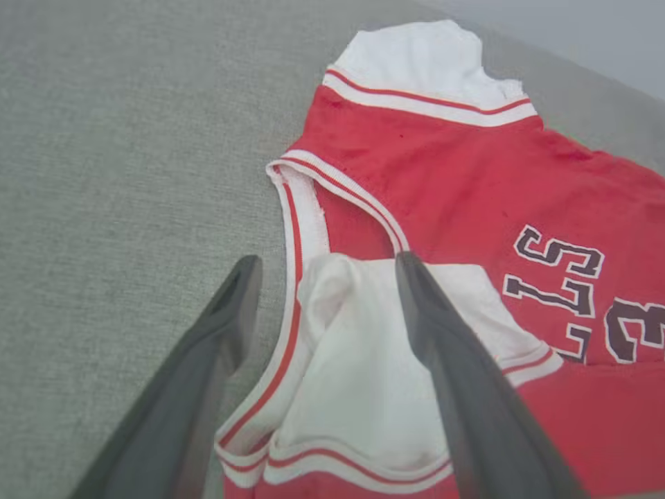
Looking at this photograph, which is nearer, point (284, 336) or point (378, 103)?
point (284, 336)

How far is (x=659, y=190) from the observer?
0.271 metres

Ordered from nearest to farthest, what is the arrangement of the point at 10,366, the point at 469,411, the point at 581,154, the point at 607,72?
1. the point at 469,411
2. the point at 10,366
3. the point at 581,154
4. the point at 607,72

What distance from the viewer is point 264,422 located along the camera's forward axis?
14.6 cm

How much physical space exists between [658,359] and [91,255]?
1.130 ft

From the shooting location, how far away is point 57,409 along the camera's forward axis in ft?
0.451

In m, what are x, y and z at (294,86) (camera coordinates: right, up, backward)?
(-0.026, 0.114, -0.234)

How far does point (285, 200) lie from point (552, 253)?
0.180 metres

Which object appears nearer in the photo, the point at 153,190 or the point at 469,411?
the point at 469,411

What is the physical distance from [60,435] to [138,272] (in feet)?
0.232

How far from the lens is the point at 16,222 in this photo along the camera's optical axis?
0.160 metres

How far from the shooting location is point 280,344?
6.35 inches

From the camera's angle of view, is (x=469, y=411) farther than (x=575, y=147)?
No

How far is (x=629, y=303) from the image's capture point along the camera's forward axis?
0.224 metres

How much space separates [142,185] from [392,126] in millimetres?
158

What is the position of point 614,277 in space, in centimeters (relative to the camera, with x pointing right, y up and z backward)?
(19.8, -2.0, -22.7)

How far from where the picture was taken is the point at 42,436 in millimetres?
133

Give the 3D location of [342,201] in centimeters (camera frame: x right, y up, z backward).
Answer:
(0.6, 2.9, -20.2)

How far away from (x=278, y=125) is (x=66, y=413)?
7.09 inches

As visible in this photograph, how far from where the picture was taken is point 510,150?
0.826 ft

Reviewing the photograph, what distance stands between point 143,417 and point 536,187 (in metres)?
0.270

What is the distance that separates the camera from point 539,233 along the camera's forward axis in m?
0.226

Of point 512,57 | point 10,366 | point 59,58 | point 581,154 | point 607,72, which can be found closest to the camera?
point 10,366
